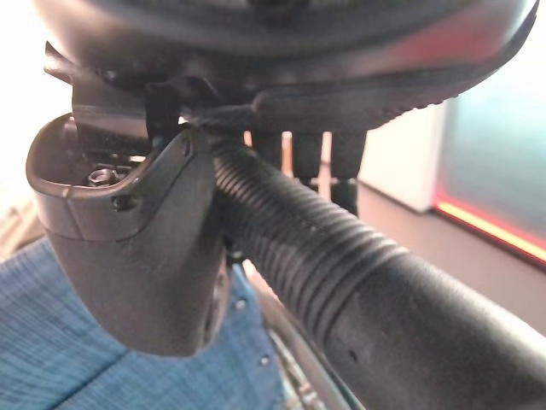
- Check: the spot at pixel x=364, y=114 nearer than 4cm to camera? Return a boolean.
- false
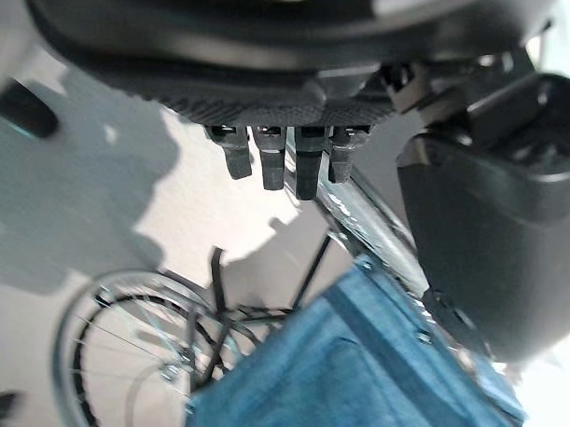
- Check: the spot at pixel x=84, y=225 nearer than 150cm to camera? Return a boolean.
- true
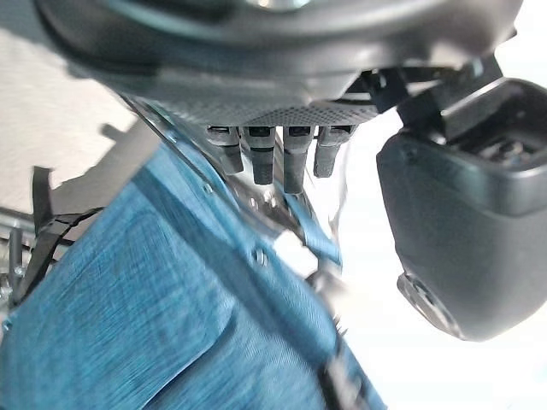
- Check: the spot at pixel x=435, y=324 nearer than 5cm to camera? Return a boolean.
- false
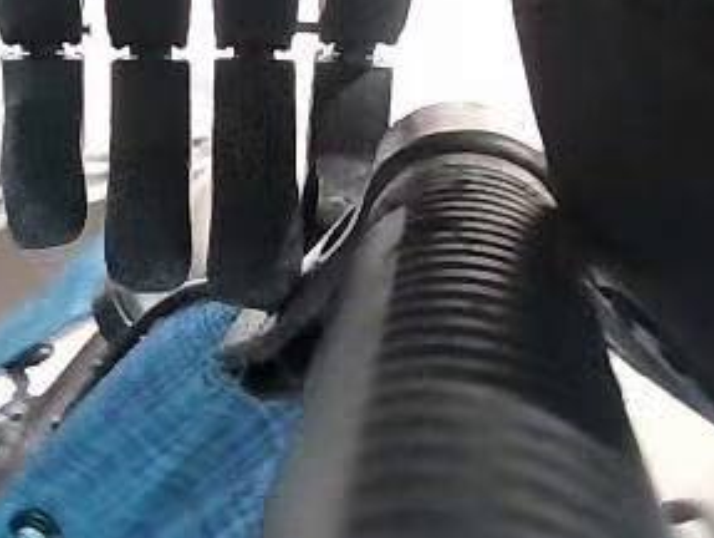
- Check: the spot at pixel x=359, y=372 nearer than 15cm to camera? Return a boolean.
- true
